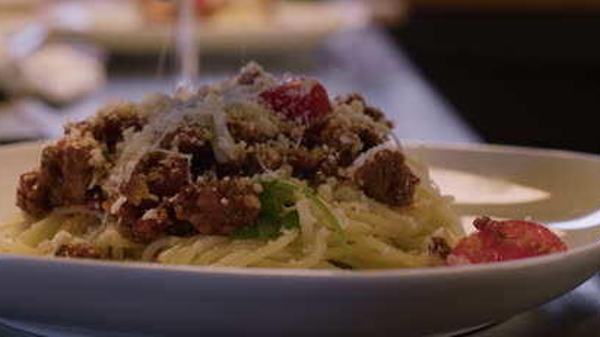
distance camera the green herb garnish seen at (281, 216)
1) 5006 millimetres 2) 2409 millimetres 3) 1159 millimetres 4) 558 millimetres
4) 558 millimetres
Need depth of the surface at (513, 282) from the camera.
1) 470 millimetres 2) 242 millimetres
1) 470 millimetres
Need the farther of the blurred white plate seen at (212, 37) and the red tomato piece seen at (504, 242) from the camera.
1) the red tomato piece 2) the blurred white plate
2) the blurred white plate
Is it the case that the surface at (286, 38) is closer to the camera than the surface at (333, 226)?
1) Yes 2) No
2) No
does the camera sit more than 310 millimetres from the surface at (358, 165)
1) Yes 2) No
1) Yes
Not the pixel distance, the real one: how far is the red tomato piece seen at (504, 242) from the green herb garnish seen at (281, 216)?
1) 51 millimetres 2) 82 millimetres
2) 82 millimetres
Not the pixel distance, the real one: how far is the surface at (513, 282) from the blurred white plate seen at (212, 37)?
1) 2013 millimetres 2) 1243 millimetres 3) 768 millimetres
3) 768 millimetres
